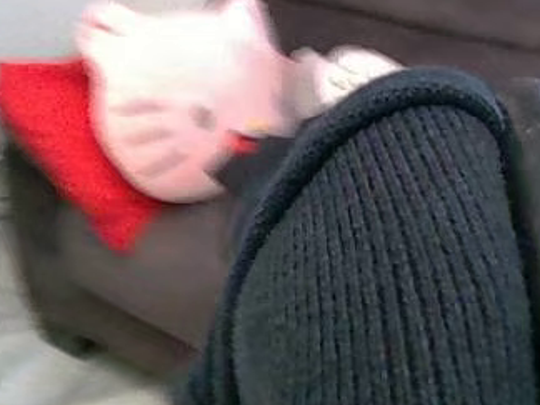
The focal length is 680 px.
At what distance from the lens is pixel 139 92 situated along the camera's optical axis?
1.09 m

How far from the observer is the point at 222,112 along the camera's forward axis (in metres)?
1.14

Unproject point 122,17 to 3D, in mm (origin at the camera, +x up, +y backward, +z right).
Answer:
(299, -1118, -235)

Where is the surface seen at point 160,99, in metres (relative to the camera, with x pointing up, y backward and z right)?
(0.164, -1.095, -0.169)

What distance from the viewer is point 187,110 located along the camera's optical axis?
3.631 ft

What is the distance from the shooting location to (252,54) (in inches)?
47.90

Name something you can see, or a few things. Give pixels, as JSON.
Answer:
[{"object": "black knit garment", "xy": [375, 312]}]

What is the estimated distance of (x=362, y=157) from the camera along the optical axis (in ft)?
0.22

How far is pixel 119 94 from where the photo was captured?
3.567ft

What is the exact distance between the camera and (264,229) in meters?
0.07

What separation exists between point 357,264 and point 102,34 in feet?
3.66

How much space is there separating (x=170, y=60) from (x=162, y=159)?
0.16m

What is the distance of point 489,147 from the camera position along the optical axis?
6.5 centimetres
